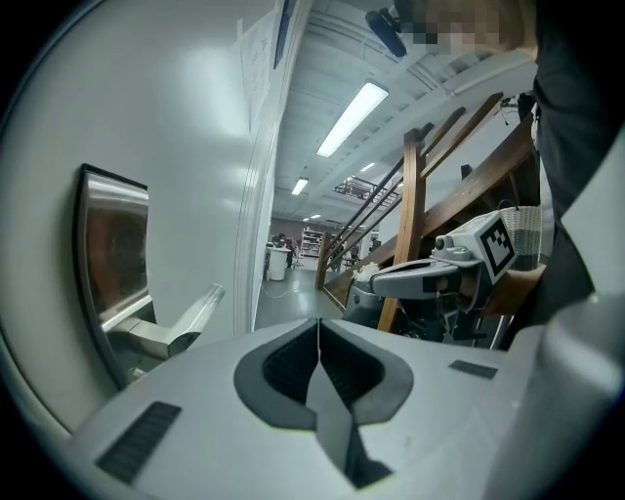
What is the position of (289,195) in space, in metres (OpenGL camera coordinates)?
(-0.757, 1.562, -4.228)

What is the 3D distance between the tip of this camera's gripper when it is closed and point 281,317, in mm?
2001

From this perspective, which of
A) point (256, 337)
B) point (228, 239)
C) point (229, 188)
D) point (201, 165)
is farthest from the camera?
point (228, 239)

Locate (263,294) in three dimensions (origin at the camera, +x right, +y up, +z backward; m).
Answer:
(-0.886, -0.798, -2.389)

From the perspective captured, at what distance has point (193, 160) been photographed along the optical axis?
160mm

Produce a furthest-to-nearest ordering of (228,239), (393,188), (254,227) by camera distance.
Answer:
(393,188) → (254,227) → (228,239)

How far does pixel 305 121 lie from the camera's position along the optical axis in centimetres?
157.0

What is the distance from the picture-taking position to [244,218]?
23.69 inches

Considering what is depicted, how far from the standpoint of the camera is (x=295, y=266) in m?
4.314

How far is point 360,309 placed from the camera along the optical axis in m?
1.556

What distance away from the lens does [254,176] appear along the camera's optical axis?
639mm

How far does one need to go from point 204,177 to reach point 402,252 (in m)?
1.362

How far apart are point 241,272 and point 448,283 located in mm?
762

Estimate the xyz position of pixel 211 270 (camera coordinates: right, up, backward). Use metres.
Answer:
(-0.240, -0.051, -0.300)

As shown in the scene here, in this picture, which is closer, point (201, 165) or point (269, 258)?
point (201, 165)

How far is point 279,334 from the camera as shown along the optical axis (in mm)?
79

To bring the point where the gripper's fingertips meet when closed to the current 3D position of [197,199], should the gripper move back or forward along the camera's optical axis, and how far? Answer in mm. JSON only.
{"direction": "forward", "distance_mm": 91}

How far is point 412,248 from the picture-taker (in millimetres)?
1118

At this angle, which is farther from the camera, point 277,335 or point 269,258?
point 269,258

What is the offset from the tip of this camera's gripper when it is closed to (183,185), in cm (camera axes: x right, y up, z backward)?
(-18.7, 13.9, -4.1)

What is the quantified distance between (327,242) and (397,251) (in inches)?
73.59

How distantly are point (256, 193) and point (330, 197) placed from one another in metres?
3.839

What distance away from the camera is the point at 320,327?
9.7cm

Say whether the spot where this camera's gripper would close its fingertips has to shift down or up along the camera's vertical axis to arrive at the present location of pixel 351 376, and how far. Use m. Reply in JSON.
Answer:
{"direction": "down", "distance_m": 0.023}

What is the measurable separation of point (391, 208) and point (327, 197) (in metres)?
3.148

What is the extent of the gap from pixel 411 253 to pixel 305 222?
3.725 metres
